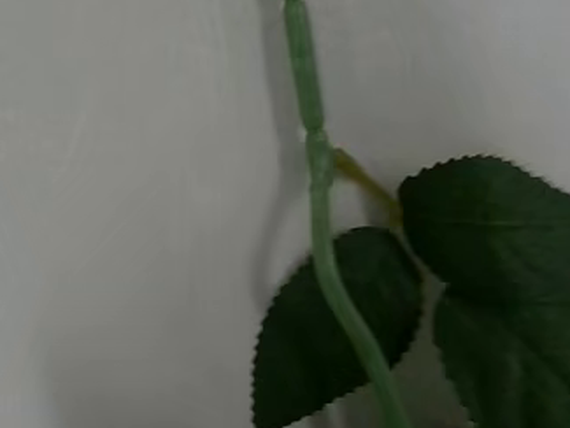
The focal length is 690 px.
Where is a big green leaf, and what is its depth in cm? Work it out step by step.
Location: (481, 227)
Opposite edges: (468, 291), (530, 173)
Span in the image = sqrt((530 - 468)^2 + (291 - 173)^2) = 133 px
Physical span: about 3.3 cm
Depth = focal length * physical span / span in the image = 690 * 3.3 / 133 = 17.1 cm
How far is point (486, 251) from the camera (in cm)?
16.1
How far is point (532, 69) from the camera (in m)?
0.179
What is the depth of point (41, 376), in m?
0.157
